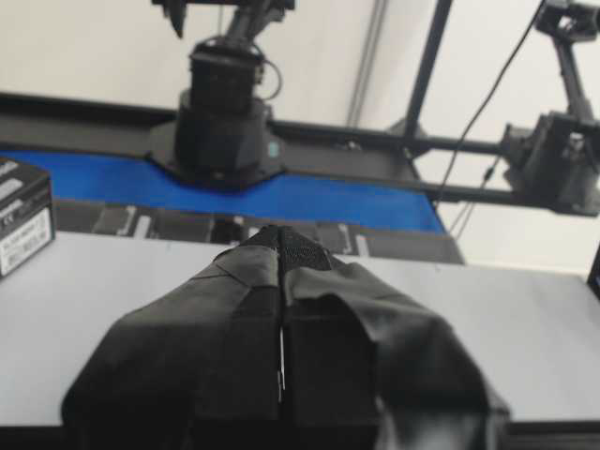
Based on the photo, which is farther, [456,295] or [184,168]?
[184,168]

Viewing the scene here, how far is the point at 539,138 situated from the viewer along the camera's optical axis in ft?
2.96

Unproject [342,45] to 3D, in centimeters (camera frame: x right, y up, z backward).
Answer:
(13.7, 44.9, -152.0)

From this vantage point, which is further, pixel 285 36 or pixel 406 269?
pixel 285 36

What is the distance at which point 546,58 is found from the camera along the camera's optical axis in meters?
1.65

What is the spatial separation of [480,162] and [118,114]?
4.013 ft

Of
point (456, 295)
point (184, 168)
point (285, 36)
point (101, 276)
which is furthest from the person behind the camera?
point (285, 36)

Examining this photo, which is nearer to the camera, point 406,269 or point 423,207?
point 406,269

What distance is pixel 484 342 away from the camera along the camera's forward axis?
39.3 cm

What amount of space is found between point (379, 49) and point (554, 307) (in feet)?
3.97

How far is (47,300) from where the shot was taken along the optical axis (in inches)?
14.40

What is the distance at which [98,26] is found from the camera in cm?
147.7

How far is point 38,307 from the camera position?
1.179 feet

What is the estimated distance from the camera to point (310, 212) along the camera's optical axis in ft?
2.56

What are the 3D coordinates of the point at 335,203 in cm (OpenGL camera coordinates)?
(6.2, 2.4, -80.7)

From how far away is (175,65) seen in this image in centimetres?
154.1

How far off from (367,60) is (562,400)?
1288 mm

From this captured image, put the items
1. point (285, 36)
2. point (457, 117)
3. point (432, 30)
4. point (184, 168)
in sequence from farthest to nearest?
point (457, 117) → point (285, 36) → point (432, 30) → point (184, 168)

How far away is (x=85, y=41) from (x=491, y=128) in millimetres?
1147

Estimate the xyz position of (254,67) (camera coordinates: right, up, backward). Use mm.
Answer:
(-44, 196, -763)

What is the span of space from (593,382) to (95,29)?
1.42 m

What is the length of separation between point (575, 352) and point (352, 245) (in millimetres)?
217

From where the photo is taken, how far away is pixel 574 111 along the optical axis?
0.87 meters
